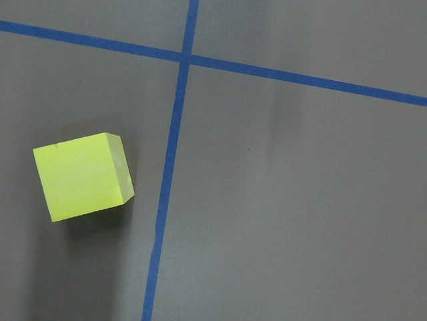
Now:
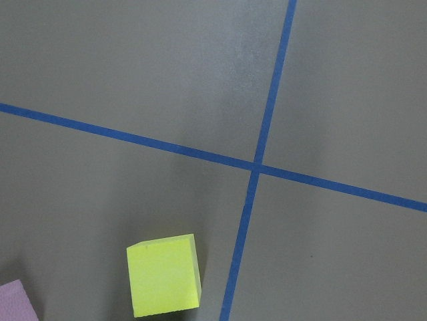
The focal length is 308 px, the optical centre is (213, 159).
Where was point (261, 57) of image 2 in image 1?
out of view
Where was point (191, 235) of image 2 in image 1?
[116, 136]
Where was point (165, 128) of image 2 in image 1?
[74, 17]
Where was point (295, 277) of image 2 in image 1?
[233, 173]
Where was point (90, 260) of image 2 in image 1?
[4, 174]
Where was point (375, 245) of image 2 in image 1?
[314, 134]
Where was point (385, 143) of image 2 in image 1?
[324, 24]
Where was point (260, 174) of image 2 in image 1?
[190, 66]
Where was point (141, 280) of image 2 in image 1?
[54, 182]
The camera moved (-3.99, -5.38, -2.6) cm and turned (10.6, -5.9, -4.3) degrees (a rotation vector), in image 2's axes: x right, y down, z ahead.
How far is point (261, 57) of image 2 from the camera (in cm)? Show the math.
Match in image 1: out of view, so can't triangulate
Estimated depth ≈ 38.0 cm
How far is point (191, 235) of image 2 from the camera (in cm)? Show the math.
Match in image 1: (116, 136)
Lens distortion: small
With the camera's turn undone = (116, 136) rotated by (-10.6, 5.9, 4.3) degrees = (150, 187)
Shift in y = 187 - 235 = -48 px
Pixels from centre = 187 - 159 = 28 px
Depth = (focal length · move down - pixels from centre · move ahead) / shift = (308 · (-5.38) - 28 · (-2.6)) / (-48) = (-1657.04 - (-72.8)) / (-48) = -1584.24 / (-48) = 33.0 cm
